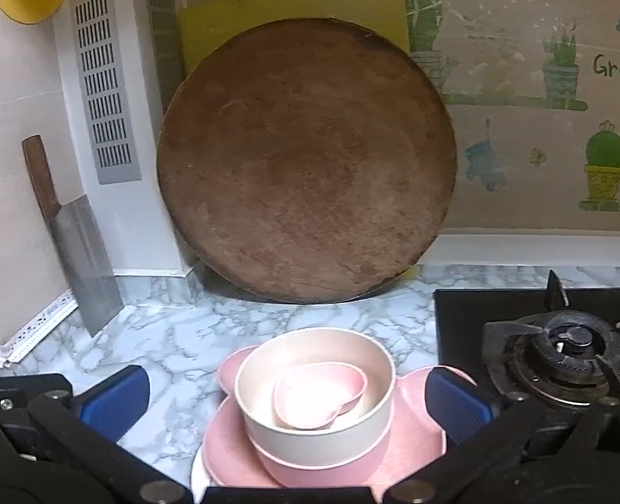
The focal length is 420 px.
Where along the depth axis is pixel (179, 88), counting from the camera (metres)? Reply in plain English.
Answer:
The camera sees pixel (179, 88) at a depth of 0.482 metres.
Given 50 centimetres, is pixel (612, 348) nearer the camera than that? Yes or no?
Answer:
Yes.
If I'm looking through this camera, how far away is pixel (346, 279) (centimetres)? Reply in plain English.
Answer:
Along the camera's viewing axis, pixel (346, 279) is 58.6 centimetres out.
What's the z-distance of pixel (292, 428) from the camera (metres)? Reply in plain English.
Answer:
The distance between the lens and pixel (292, 428) is 0.296 metres.
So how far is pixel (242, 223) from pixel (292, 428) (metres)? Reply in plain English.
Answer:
Going straight from pixel (242, 223) to pixel (292, 428) covers 0.322 metres.
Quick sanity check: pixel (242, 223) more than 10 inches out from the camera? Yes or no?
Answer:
Yes.
